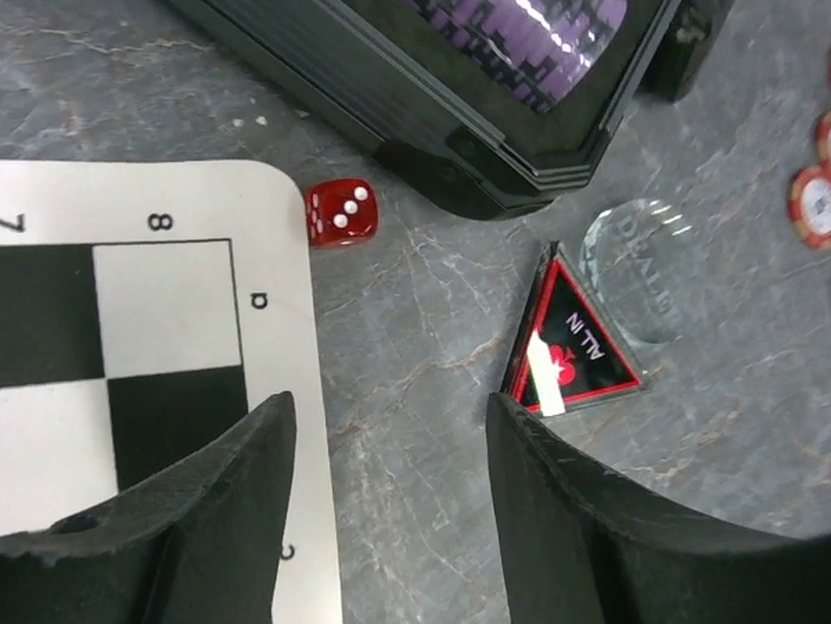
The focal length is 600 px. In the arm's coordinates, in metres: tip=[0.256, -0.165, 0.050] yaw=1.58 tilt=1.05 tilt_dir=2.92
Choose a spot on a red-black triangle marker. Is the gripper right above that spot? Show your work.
Red-black triangle marker: at (594, 373)
Where the gripper would land: (342, 410)
Error right in the picture ~ 0.094 m
Error up in the picture ~ 0.013 m
Picture right, in the arm's axes = (cos(yaw), sin(yaw)) = (cos(1.58), sin(1.58)) = (-0.009, 1.000)
Picture up, in the arm's axes = (-sin(yaw), cos(yaw)) = (-1.000, -0.009)
Move = error right * picture right + error up * picture up = 0.094 * (-0.009, 1.000) + 0.013 * (-1.000, -0.009) = (-0.014, 0.094) m
Target = tip + move = (0.256, -0.165) + (-0.014, 0.094) = (0.242, -0.071) m
Length of the move = sqrt((-0.014)**2 + 0.094**2) = 0.095 m
Lined up (within 0.02 m)? 0.095 >= 0.02, so no
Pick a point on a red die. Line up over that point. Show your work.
Red die: at (342, 201)
Where the gripper would land: (342, 410)
Error right in the picture ~ -0.006 m
Error up in the picture ~ 0.060 m
Picture right, in the arm's axes = (cos(yaw), sin(yaw)) = (cos(1.58), sin(1.58)) = (-0.009, 1.000)
Picture up, in the arm's axes = (-sin(yaw), cos(yaw)) = (-1.000, -0.009)
Move = error right * picture right + error up * picture up = -0.006 * (-0.009, 1.000) + 0.060 * (-1.000, -0.009) = (-0.060, -0.007) m
Target = tip + move = (0.256, -0.165) + (-0.060, -0.007) = (0.196, -0.172) m
Length of the move = sqrt((-0.060)**2 + (-0.007)**2) = 0.060 m
Lined up already (within 0.02 m)? 0.060 >= 0.02, so no
